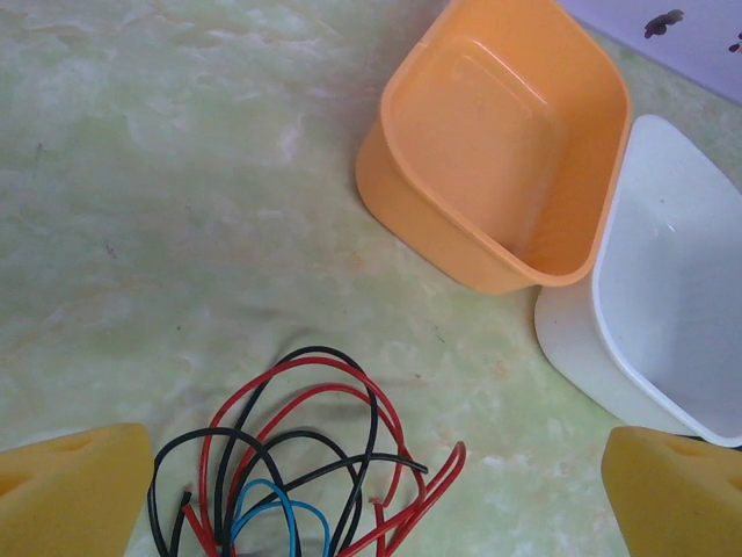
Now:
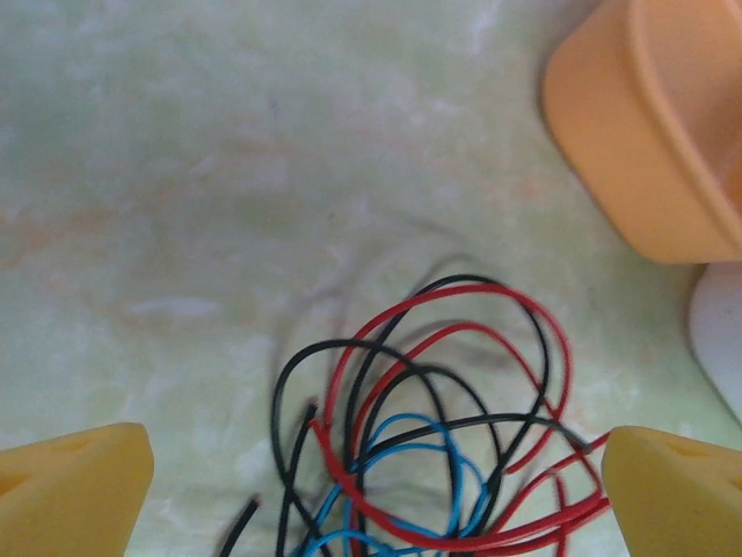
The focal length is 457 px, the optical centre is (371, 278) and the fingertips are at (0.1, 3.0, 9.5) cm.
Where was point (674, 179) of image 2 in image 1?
[457, 235]
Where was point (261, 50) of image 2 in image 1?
[93, 210]
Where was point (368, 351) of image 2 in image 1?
[226, 435]
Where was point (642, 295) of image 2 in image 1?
[486, 321]
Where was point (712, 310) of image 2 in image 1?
[547, 321]
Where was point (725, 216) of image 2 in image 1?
[506, 259]
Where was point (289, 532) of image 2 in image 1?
out of view
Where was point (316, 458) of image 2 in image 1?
[197, 538]
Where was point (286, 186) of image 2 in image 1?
[133, 314]
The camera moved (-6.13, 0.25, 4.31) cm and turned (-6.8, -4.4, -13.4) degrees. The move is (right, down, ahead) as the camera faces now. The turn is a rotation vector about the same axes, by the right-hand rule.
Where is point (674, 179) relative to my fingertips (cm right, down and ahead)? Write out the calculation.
Match in image 1: (457, 235)
Lens distortion: small
Corrected for the turn = (457, 235) rotated by (6.8, 4.4, 13.4) degrees = (510, 205)
Parallax in x = 510 − 674 = -164 px
Pixels from centre = 510 − 371 = 139 px
Depth = (focal length × move right − pixels from centre × move ahead) ÷ parallax = (457 × (-6.13) − 139 × 4.31) ÷ (-164) = (-2801.41 − 599.09) ÷ (-164) = -3400.5 ÷ (-164) = 20.7 cm
Right of the camera ≈ 13.9 cm
Down from the camera ≈ -4.5 cm
Offset = (right, down, depth) − fingertips = (13.9, -4.5, 20.7) − (0.1, 3.0, 9.5) = (13.8, -7.5, 11.2) cm
If I closed now, would that point be between the fingertips? no
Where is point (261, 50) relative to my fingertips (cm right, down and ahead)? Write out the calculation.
Match in image 1: (93, 210)
Lens distortion: small
Corrected for the turn = (93, 210) rotated by (6.8, 4.4, 13.4) degrees = (160, 99)
Parallax in x = 160 − 261 = -101 px
Pixels from centre = 160 − 371 = -211 px
Depth = (focal length × move right − pixels from centre × move ahead) ÷ parallax = (457 × (-6.13) − (-211) × 4.31) ÷ (-101) = (-2801.41 − (-909.41)) ÷ (-101) = -1892 ÷ (-101) = 18.7 cm
Right of the camera = (x − centre x) × depth ÷ focal length = (261 − 371) × 18.7 ÷ 457 = -4.5 cm
Down from the camera = (y − centre y) × depth ÷ focal length = (50 − 278) × 18.7 ÷ 457 = -9.3 cm
Offset = (right, down, depth) − fingertips = (-4.5, -9.3, 18.7) − (0.1, 3.0, 9.5) = (-4.6, -12.3, 9.2) cm
If I closed now, would that point be between the fingertips? no
